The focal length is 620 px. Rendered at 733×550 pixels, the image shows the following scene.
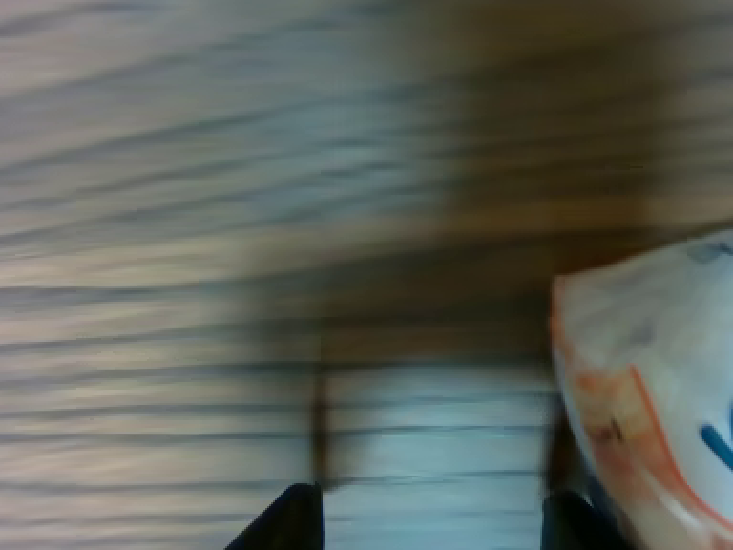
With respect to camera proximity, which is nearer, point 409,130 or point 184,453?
point 409,130

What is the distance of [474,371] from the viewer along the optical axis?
9.0cm

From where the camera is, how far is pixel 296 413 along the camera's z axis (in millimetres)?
98

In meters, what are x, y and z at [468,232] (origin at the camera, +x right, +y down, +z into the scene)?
(0.014, -0.006, 0.083)

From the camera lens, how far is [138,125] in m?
0.085

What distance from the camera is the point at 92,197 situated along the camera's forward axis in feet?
0.296

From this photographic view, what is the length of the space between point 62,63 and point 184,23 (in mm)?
17

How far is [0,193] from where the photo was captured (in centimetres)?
9.2

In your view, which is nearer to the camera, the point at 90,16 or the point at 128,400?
the point at 90,16

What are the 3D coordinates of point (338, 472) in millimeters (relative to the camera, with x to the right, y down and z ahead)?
(-4, 32, 101)

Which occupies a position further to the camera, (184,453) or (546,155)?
(184,453)

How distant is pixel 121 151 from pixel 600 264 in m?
0.066

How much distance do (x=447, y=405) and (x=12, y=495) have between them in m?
0.079

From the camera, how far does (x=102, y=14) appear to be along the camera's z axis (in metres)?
0.081

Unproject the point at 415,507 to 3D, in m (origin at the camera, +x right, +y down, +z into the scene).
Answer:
(0.008, 0.039, 0.101)

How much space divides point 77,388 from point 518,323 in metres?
0.070

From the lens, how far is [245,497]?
106 mm

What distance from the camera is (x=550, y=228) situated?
81 millimetres

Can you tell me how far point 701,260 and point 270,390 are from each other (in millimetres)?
65

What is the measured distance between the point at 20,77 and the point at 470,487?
3.42 inches

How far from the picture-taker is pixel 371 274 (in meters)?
0.088
